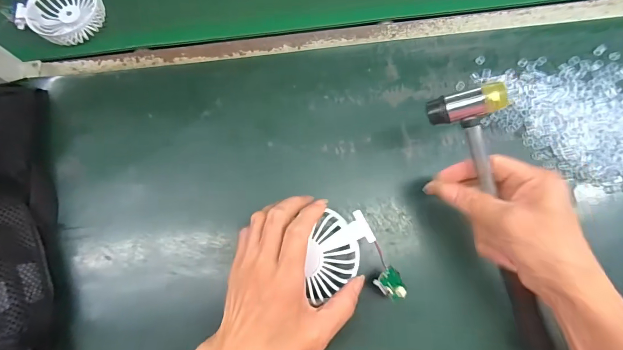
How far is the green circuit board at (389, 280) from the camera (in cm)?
31.8
